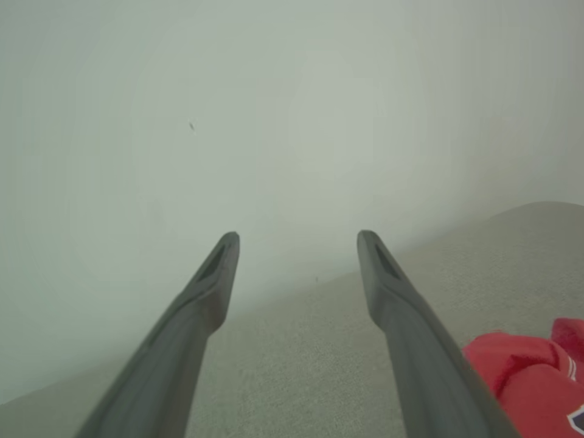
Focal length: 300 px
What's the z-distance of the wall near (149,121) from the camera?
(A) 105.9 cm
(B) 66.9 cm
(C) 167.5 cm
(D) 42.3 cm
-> (D)
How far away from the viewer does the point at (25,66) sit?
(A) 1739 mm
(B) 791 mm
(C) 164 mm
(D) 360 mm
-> (D)
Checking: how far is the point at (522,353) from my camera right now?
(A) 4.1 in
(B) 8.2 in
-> (B)
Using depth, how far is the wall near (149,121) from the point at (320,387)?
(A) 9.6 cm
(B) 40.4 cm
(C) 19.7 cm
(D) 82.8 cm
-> (B)
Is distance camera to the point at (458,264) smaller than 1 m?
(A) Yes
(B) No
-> (A)
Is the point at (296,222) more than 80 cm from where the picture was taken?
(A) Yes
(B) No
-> (B)
